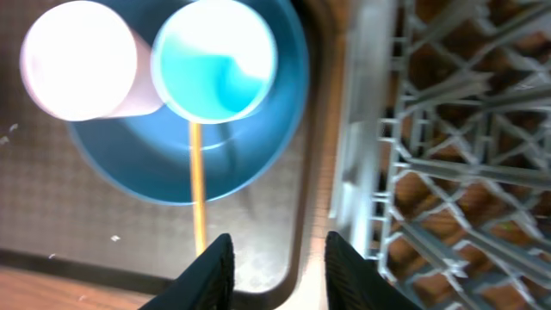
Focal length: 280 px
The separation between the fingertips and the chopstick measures 0.144 m.
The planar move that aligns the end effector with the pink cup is 0.127 m left and 0.052 m up.
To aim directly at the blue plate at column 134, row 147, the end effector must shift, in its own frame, down.
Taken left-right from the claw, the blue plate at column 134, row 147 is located 0.131 m left.
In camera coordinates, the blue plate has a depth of 0.261 m.
